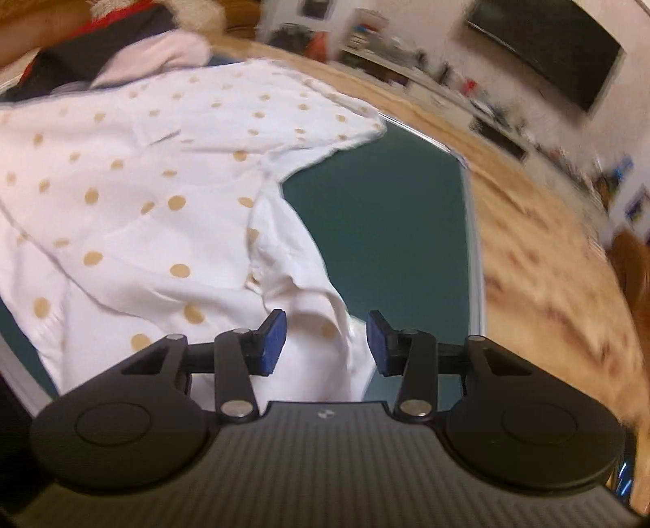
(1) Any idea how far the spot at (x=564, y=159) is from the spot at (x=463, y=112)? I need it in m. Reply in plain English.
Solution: The actual distance between the spot at (x=564, y=159) and the spot at (x=463, y=112) is close to 0.89 m.
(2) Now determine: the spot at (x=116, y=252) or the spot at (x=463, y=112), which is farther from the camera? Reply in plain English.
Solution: Of the spot at (x=116, y=252) and the spot at (x=463, y=112), the one with the larger depth is the spot at (x=463, y=112).
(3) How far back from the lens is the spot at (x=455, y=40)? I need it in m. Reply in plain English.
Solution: The spot at (x=455, y=40) sits 1.53 m from the camera.
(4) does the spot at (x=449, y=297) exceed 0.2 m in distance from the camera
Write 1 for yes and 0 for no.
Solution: 1
